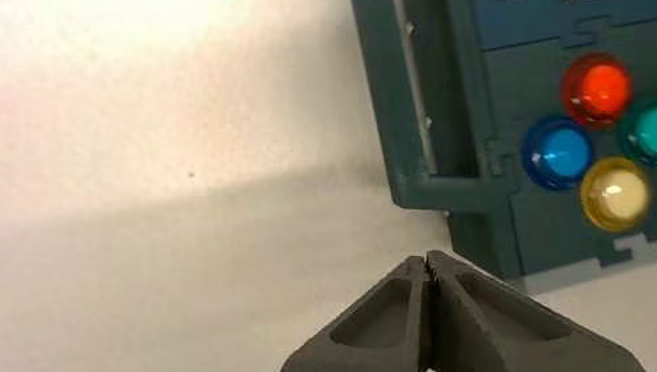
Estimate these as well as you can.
Checking the spot at (7,186) against the spot at (531,278), the one with less depth is the spot at (531,278).
From the viewpoint of this photo, the spot at (375,16) is 23.7 cm away.
The distance between the lens and the spot at (240,298) is 32.0 cm.
The distance from the camera to the spot at (40,198) comes out to 30.9 cm.
